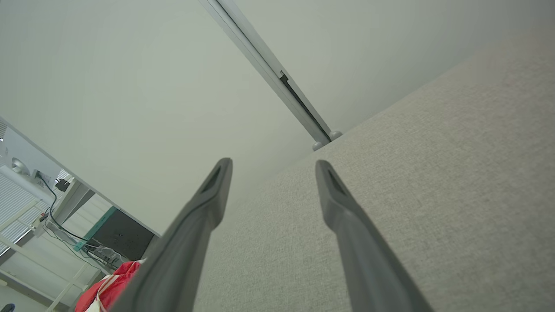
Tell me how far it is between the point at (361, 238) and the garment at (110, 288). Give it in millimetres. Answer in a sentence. distance from the point at (361, 238) to the garment at (110, 288) is roughly 632 mm
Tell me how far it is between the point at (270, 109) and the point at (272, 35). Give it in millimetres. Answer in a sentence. distance from the point at (270, 109) to the point at (272, 35) is roughly 211 mm
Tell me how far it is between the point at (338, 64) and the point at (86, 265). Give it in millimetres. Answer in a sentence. distance from the point at (338, 64) to the point at (86, 265) is roughly 3412 mm
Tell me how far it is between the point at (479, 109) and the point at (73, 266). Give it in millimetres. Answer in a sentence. distance from the point at (479, 109) to the point at (73, 266) is roughly 3605 mm
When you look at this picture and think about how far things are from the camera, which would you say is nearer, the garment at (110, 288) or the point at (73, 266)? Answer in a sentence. The nearer to the camera, of the garment at (110, 288) and the point at (73, 266), is the garment at (110, 288).
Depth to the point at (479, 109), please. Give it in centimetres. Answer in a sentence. In this image, the depth of the point at (479, 109) is roughly 23.3 cm.
